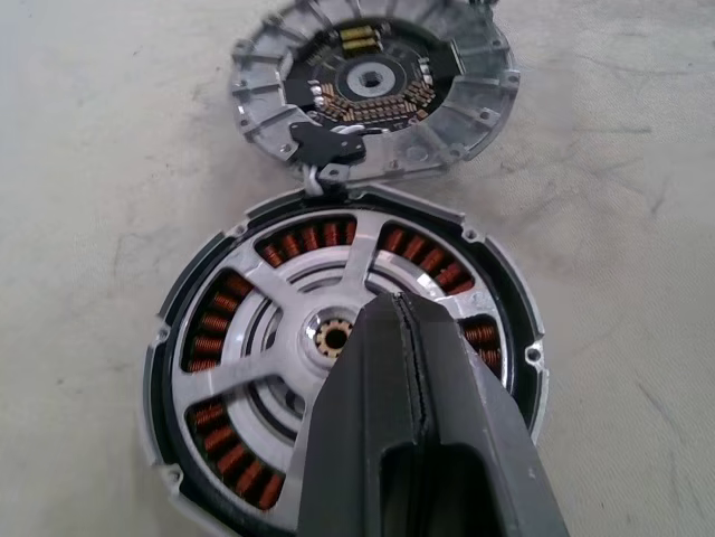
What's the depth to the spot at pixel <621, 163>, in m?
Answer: 0.147m
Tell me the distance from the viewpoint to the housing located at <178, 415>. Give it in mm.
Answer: 100mm
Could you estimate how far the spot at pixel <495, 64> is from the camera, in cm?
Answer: 13.5cm
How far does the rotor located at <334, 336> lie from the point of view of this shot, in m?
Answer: 0.109m
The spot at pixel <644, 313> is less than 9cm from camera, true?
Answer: no
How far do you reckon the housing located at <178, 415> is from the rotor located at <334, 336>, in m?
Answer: 0.041m
